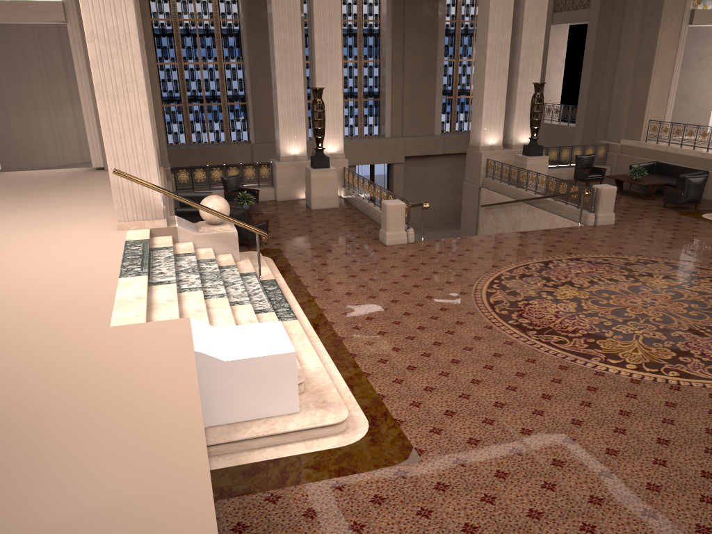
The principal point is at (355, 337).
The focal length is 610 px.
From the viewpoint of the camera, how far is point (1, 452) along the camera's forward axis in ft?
13.3

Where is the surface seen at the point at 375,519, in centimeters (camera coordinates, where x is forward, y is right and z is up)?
(485, 16, -144)

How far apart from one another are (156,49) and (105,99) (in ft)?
45.5

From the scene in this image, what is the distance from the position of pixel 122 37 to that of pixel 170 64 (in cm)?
1383

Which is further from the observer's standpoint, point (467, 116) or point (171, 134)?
point (467, 116)

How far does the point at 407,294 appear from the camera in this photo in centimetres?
956

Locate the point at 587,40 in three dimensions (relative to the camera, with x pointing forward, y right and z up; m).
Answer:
(19.89, 7.53, 9.63)

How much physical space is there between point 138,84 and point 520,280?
6587 millimetres

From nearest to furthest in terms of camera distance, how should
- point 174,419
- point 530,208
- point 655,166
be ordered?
point 174,419, point 530,208, point 655,166

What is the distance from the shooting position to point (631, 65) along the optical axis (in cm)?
1796

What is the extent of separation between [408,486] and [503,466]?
0.91 metres

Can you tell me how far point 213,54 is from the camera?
21267mm

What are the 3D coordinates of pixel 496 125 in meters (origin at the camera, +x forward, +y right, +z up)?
(17.45, 3.99, 6.03)

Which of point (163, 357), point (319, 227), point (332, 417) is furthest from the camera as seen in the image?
point (319, 227)

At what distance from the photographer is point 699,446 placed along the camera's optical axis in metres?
5.71

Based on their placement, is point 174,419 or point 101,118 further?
point 101,118

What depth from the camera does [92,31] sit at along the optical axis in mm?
8437

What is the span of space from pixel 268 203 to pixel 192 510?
13.3 metres

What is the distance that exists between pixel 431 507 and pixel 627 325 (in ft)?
15.9

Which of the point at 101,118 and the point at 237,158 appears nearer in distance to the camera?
the point at 101,118

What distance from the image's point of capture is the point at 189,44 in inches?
825

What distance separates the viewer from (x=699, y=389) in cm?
671

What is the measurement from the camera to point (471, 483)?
5250mm
